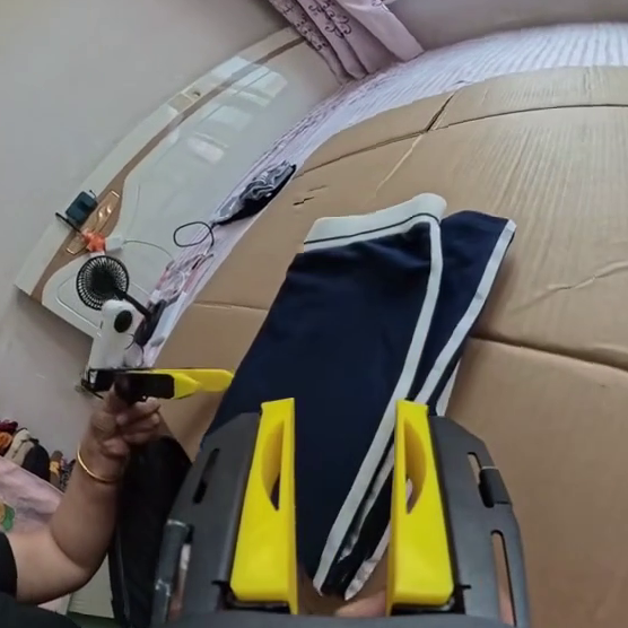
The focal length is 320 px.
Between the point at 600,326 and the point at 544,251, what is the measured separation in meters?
0.144

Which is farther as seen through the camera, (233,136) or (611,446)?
(233,136)

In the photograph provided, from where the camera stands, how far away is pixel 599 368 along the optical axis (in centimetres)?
23.5

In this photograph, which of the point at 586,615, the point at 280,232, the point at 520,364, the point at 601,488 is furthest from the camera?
the point at 280,232

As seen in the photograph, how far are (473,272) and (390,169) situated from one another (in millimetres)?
607

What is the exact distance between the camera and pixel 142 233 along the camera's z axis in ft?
6.143

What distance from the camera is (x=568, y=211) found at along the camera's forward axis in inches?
14.96

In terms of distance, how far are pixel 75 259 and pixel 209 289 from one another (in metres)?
1.202

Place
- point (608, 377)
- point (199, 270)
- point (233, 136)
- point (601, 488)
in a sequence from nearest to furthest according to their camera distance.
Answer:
point (601, 488) < point (608, 377) < point (199, 270) < point (233, 136)

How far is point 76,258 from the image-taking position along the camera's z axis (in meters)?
1.692

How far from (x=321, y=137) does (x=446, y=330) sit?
1.755m

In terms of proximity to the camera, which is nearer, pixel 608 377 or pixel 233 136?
pixel 608 377

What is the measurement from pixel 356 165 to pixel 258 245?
43.5 centimetres

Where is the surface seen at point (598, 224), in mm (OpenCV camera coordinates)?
(381, -157, 334)

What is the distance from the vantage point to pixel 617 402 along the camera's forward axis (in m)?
0.204

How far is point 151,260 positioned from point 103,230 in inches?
14.89

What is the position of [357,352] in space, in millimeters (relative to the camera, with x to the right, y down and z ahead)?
(59, 51, 424)

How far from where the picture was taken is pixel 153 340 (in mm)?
1395

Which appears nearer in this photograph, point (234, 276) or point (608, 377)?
point (608, 377)

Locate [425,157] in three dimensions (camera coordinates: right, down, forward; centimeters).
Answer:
(27.7, -42.6, 78.0)

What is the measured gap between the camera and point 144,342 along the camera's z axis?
1472 mm

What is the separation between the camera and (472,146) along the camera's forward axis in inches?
26.58

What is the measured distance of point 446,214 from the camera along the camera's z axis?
55.0 centimetres
